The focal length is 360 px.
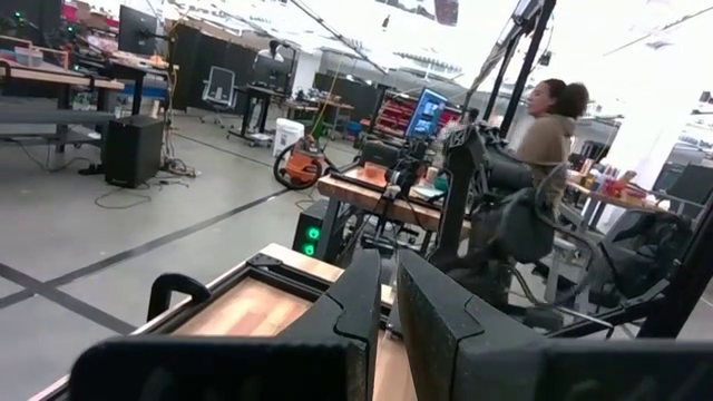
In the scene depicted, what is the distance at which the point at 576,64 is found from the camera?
186.22 inches

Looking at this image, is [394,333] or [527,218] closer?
[527,218]

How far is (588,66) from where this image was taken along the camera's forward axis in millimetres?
4652

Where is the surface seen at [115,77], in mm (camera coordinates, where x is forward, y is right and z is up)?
(3555, -2426, 1254)

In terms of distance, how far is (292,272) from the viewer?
2.574ft

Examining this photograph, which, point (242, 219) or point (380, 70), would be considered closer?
point (242, 219)

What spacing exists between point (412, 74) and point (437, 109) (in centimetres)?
244.8

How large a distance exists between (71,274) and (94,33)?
124.14 inches

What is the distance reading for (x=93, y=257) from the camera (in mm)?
2107

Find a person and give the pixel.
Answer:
(547, 123)

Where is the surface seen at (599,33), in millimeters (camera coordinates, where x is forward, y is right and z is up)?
(4444, 3006, 2111)

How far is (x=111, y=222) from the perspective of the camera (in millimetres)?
2557

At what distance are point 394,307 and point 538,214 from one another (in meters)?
0.381

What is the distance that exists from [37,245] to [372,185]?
6.489ft

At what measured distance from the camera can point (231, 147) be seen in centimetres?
550.0

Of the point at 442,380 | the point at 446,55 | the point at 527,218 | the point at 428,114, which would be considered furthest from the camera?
the point at 446,55

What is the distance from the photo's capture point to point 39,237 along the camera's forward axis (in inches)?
84.40

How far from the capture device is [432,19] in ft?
16.501
